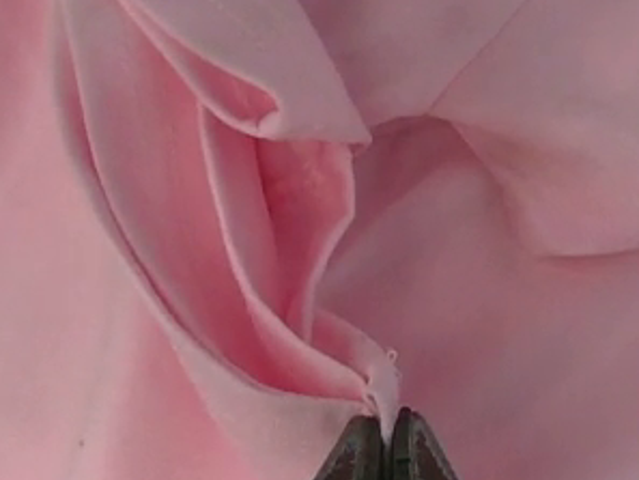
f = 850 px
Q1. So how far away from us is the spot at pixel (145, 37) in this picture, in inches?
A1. Approximately 7.3 in

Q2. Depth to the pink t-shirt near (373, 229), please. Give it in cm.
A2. Approximately 21.8 cm

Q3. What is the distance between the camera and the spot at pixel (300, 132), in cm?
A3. Approximately 17.2 cm

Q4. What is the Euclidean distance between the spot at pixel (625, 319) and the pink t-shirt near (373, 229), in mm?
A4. Approximately 68 mm

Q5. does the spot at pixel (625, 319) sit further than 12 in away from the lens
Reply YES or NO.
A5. NO

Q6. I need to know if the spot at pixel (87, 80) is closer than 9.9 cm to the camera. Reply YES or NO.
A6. NO

